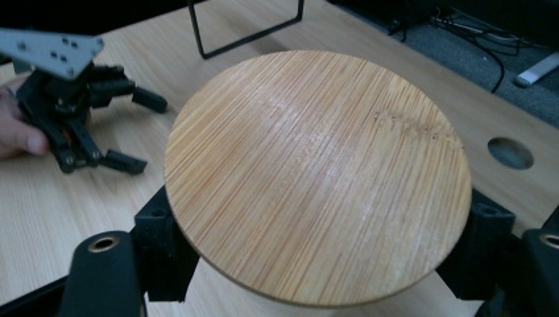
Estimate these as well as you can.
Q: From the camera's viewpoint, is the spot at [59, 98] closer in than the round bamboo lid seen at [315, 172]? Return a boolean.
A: false
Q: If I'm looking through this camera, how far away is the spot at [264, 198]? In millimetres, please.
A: It's 67 mm away.
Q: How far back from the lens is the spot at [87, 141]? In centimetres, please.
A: It's 30.7 cm away.
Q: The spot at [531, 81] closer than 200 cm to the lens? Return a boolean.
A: true
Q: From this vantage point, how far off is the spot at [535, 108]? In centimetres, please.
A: Around 131.3 cm.
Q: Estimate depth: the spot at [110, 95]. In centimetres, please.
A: Looks like 34.0 cm.
